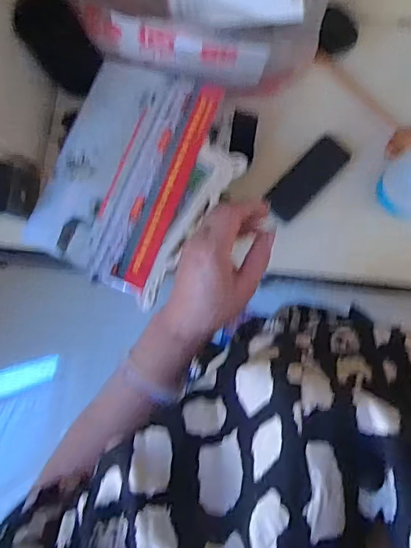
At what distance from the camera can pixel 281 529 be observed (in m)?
0.194

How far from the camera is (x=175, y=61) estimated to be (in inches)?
23.57

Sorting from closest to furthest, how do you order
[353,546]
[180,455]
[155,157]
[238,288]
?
1. [353,546]
2. [180,455]
3. [238,288]
4. [155,157]

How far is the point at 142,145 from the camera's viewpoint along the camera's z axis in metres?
0.641

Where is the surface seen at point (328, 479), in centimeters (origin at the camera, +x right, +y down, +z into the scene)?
(4.6, 7.3, 19.4)

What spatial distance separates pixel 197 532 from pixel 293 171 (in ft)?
1.828

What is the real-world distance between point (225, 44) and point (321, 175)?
246 millimetres

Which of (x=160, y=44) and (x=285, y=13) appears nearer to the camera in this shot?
(x=285, y=13)

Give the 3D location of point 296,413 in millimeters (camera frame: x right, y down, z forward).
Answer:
(38, 55, 210)

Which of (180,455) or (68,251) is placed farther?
(68,251)

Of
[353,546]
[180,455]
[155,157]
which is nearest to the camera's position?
[353,546]

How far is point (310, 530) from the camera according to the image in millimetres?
190

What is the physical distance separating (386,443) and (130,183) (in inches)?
20.55

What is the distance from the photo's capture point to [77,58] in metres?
0.745

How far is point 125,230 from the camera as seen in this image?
64.5 cm

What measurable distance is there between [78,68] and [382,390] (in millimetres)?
731

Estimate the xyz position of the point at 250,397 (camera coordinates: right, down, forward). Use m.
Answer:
(0.022, 0.054, 0.236)

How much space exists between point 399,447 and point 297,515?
4.5 centimetres

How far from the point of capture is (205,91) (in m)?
0.626

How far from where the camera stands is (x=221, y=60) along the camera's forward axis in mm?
580

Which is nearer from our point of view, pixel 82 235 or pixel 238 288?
pixel 238 288

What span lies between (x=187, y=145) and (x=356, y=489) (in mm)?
506

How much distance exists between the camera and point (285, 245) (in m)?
0.692
